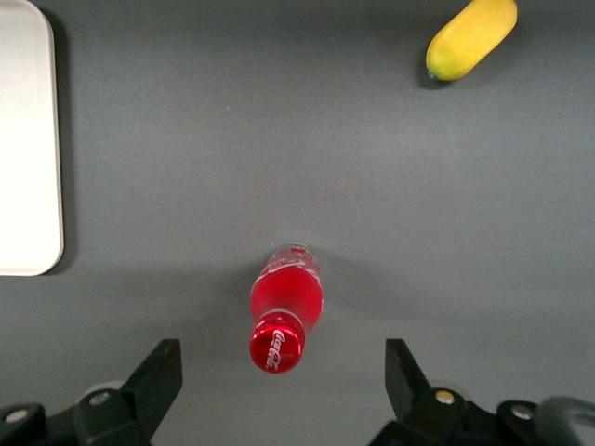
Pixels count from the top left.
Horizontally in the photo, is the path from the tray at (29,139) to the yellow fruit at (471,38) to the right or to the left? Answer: right
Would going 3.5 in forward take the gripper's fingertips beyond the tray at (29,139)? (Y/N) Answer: N
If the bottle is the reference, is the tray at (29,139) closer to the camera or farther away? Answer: farther
